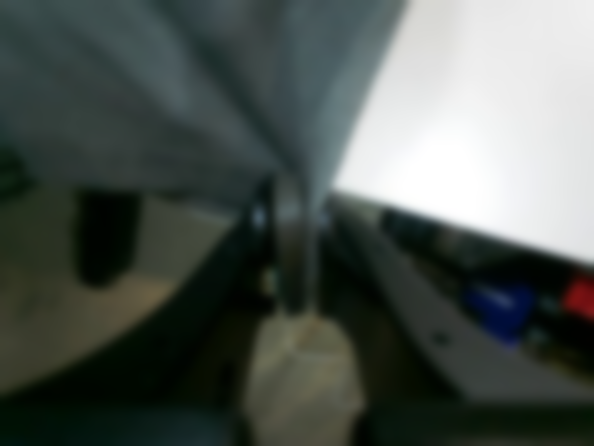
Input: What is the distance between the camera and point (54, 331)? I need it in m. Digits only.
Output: 0.917
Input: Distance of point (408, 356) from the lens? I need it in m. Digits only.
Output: 0.059
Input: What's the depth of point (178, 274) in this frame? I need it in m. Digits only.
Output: 0.916
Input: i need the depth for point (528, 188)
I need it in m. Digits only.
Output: 0.159
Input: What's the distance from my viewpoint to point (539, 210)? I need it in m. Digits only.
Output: 0.165
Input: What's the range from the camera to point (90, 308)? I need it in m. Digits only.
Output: 0.910
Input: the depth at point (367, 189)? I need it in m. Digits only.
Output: 0.144
